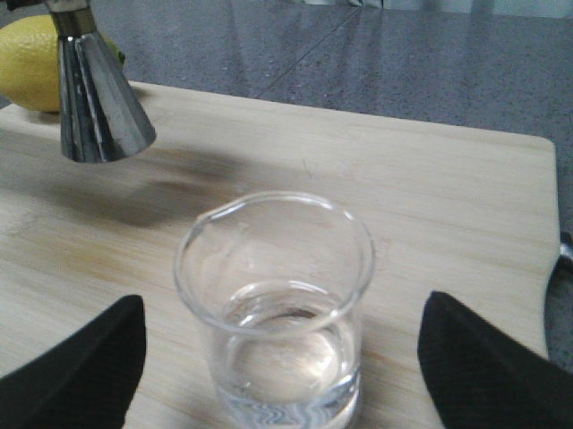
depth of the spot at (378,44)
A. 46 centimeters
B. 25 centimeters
A. 46 centimeters
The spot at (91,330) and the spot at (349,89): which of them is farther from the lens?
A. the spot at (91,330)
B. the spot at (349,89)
B. the spot at (349,89)
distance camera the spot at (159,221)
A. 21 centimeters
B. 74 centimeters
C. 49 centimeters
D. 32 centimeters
A. 21 centimeters
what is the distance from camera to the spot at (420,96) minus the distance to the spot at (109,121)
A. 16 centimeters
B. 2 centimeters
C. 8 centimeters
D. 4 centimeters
A. 16 centimeters
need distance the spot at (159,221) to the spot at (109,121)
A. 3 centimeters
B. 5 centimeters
B. 5 centimeters
